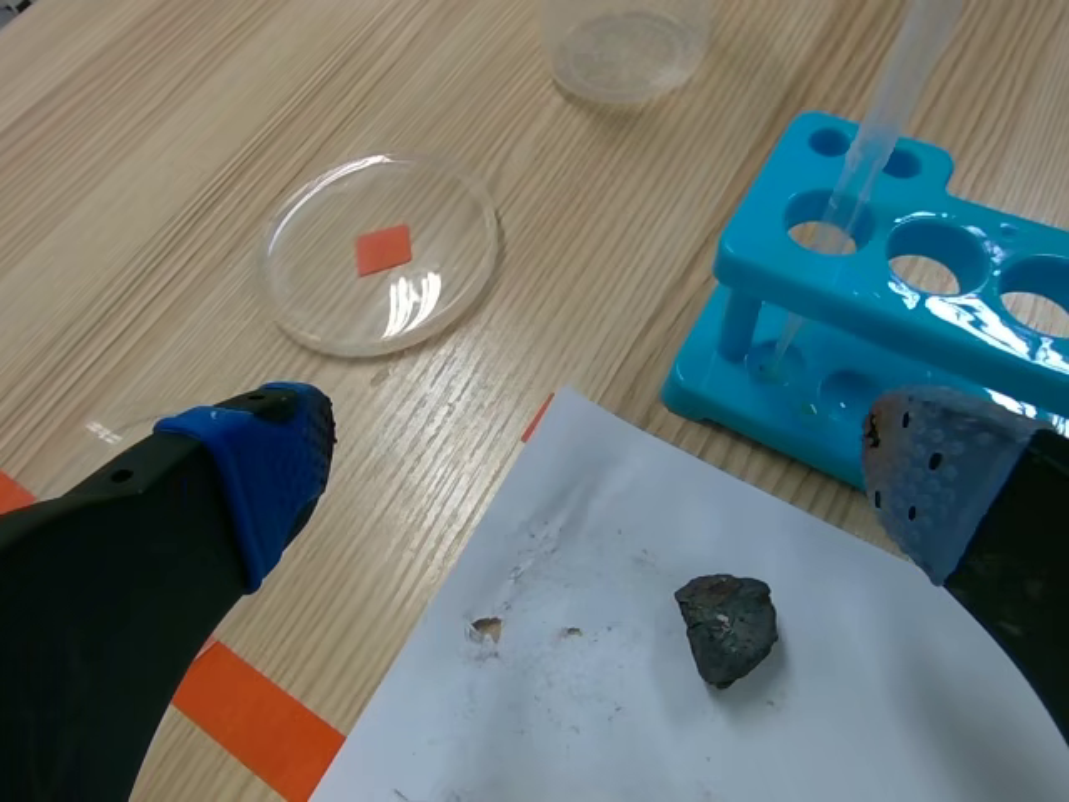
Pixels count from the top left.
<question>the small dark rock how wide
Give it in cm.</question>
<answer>2</answer>
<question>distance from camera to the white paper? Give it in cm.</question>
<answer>17</answer>
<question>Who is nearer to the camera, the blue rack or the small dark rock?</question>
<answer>blue rack</answer>
